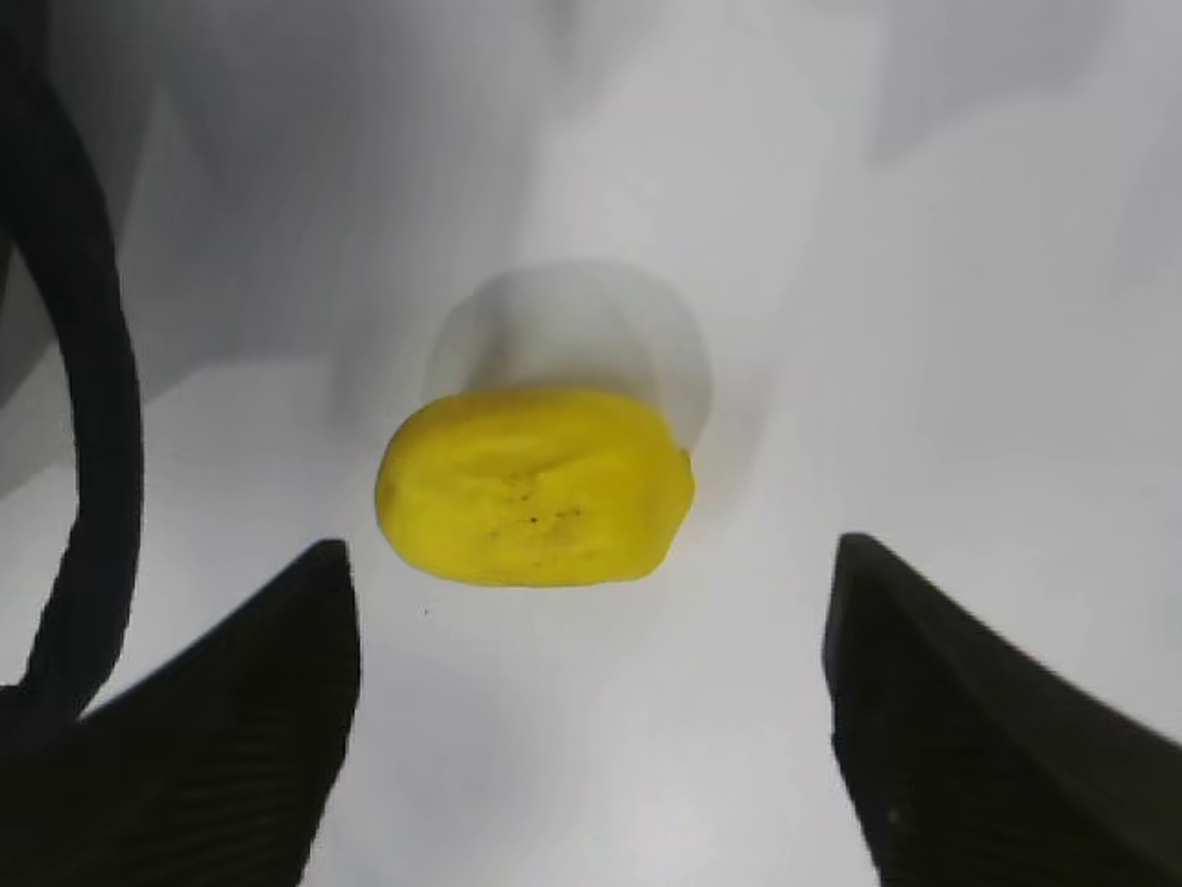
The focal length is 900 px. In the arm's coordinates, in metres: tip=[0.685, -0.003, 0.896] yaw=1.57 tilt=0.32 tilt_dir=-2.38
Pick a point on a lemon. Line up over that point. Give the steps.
Lemon: pixel (536, 485)
Spot straight below the gripper: (655, 467)
Gap right in the picture ≈ -0.022 m
Gap up in the picture ≈ -0.001 m
Picture right, in the arm's axes = (cos(yaw), sin(yaw)) = (cos(1.57), sin(1.57)) = (0.001, 1.000)
Picture up, in the arm's axes = (-sin(yaw), cos(yaw)) = (-1.000, 0.001)
Move = gap right · picture right + gap up · picture up = -0.022 · (0.001, 1.000) + (-0.001) · (-1.000, 0.001) = (0.001, -0.022) m
Goal = tip + move = (0.685, -0.003) + (0.001, -0.022) = (0.686, -0.025) m
Distance to move = √(0.001² + (-0.022)²) = 0.022 m
Already lined up (within 0.02 m)? 0.022 ≥ 0.02, so no
